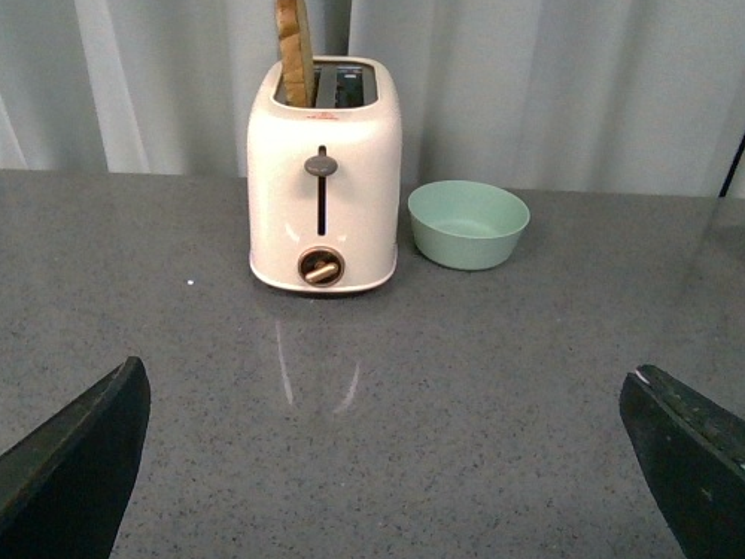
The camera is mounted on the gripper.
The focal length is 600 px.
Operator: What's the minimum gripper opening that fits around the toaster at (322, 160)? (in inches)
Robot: 4.8 in, roughly.
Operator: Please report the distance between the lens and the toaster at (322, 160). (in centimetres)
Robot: About 43.8 cm from the camera.
